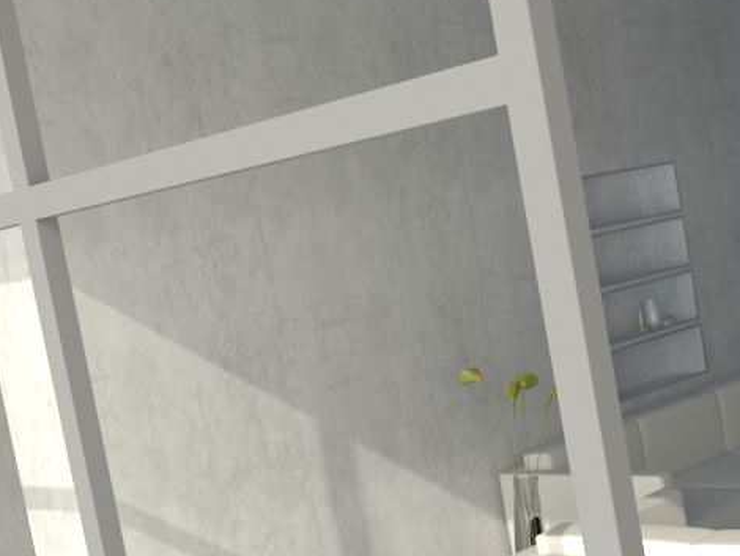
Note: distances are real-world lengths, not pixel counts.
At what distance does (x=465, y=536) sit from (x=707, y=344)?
69.6 inches

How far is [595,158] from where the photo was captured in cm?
597

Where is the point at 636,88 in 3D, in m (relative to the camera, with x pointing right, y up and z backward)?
(1.19, 0.84, -6.19)

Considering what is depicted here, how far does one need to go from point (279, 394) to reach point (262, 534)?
474 mm

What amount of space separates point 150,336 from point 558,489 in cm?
165

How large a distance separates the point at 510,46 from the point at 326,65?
3.73 m

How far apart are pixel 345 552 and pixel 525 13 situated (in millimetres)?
3765

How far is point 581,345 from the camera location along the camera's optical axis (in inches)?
53.5

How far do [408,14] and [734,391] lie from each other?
223 cm

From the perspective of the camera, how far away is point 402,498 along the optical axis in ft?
16.7

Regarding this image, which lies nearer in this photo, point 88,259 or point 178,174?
point 178,174

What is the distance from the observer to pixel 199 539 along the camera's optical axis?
178 inches

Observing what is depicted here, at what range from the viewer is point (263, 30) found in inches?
192

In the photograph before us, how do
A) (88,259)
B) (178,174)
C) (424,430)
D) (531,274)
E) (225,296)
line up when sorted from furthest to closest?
(531,274) > (424,430) > (225,296) > (88,259) > (178,174)

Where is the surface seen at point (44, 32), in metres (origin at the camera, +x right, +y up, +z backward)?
(-0.97, 0.74, -4.35)

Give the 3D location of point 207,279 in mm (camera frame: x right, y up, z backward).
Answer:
(-528, -7, -4638)

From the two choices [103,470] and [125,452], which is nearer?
[103,470]

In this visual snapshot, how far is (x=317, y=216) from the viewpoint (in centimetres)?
496

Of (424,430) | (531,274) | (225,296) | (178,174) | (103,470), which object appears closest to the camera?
(178,174)

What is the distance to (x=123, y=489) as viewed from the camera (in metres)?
4.37

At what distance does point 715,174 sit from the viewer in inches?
257

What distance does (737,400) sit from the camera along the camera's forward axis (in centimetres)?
609

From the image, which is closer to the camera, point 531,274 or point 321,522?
point 321,522
